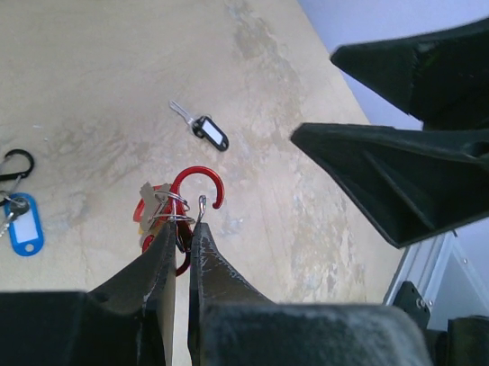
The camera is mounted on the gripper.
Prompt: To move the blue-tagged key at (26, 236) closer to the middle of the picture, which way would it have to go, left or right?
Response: Right

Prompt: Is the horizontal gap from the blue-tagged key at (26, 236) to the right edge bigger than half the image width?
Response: Yes

